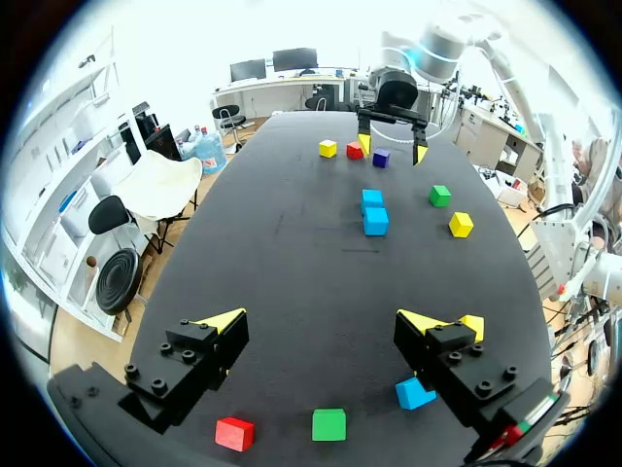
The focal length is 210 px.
Operator: What's the camera's distance to point (326, 160)? Give it in centimetres. No need to be exact.
Robot: approximately 45 centimetres
Operator: Is point (281, 331) in excess of 10 centimetres from the lens?
Robot: yes
Operator: Find out if point (325, 390) is farther than 31 centimetres from the camera
Robot: no
Operator: Tell me the distance between point (172, 199) and point (232, 302). Give it in centimetres. No need to be exact.
Robot: approximately 113 centimetres
Operator: Range to point (232, 302)? Give it in centimetres. No need to be exact.
Robot: approximately 24 centimetres
Operator: How much distance separates the camera from point (268, 326)? Give it in centimetres. No need to be exact.
Robot: approximately 22 centimetres
Operator: Estimate the real-world distance between point (325, 390) and point (281, 331). Give it in centimetres. No need to be exact.
Robot: approximately 8 centimetres
Operator: How far apart, point to point, are point (280, 336) and point (326, 160)? Give it in centimetres. No need to be exact.
Robot: approximately 38 centimetres
